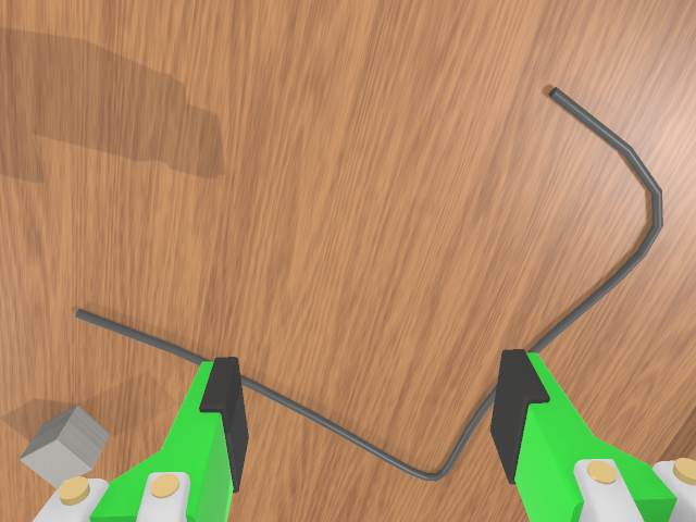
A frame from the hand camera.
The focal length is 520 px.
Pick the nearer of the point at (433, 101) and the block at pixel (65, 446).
point at (433, 101)

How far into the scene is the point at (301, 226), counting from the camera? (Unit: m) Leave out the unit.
0.231

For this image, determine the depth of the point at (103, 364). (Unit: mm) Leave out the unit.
261

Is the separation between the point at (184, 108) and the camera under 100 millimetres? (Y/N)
N.

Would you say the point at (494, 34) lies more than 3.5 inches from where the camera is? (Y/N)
Y.

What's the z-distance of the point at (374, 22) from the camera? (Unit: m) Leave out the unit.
0.195

